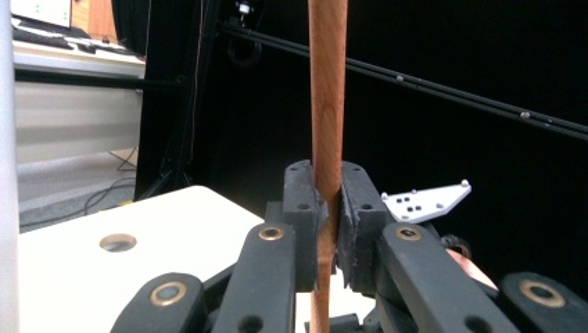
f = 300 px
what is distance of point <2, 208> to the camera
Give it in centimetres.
About 12.1 centimetres
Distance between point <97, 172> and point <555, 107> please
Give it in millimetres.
About 2116 millimetres
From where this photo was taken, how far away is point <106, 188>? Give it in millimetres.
About 1694 millimetres
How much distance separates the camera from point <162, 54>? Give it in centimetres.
About 123.0 centimetres
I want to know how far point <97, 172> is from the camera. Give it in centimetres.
About 173.2 centimetres
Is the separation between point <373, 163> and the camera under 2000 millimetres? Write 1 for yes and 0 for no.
1
